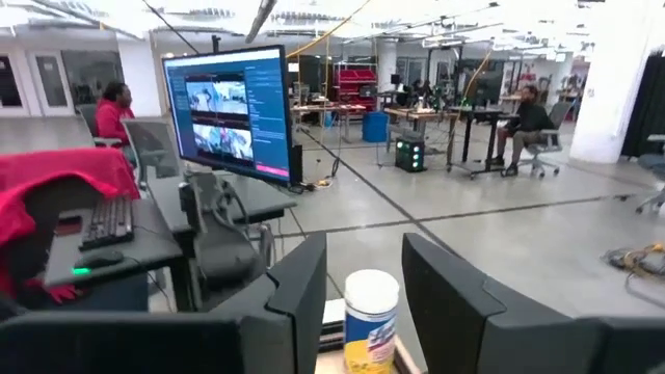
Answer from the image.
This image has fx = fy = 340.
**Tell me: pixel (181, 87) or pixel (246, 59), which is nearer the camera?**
pixel (246, 59)

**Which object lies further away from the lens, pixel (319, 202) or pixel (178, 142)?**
pixel (319, 202)

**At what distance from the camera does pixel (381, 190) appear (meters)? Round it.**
4.5

